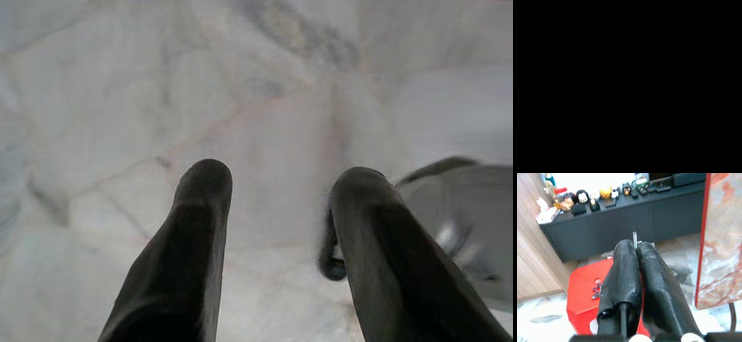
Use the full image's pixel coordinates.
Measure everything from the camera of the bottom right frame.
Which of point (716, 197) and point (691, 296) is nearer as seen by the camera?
point (716, 197)

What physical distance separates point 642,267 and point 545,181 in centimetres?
134.9

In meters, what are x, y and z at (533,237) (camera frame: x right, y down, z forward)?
(-0.614, -0.112, 0.906)

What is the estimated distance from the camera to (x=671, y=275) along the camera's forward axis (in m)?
0.068

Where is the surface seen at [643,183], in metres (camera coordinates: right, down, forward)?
(0.126, -0.625, 1.220)

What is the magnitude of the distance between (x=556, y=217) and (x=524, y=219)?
0.216 m

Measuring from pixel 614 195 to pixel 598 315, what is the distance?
1182 millimetres

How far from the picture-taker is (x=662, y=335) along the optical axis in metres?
0.061

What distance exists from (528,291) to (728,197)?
1358 mm

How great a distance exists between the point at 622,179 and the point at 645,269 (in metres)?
1.368

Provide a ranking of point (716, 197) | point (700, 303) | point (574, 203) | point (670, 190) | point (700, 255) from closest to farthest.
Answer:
1. point (716, 197)
2. point (700, 255)
3. point (700, 303)
4. point (670, 190)
5. point (574, 203)

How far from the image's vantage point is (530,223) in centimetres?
91.5

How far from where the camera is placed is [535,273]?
3.321 feet

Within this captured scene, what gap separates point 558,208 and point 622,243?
51.11 inches

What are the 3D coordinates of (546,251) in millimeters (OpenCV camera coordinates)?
(-587, -27, 1012)

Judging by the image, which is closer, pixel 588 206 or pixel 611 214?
pixel 611 214

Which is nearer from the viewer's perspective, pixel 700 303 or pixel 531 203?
pixel 700 303

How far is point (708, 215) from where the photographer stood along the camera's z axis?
1.271ft

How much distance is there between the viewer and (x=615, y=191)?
1.138 metres

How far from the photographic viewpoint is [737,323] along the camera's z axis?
79.4 cm

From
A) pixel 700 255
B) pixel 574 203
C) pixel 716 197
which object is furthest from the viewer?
pixel 574 203

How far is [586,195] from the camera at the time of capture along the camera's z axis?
1.203 metres

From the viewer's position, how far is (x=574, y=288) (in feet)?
1.986
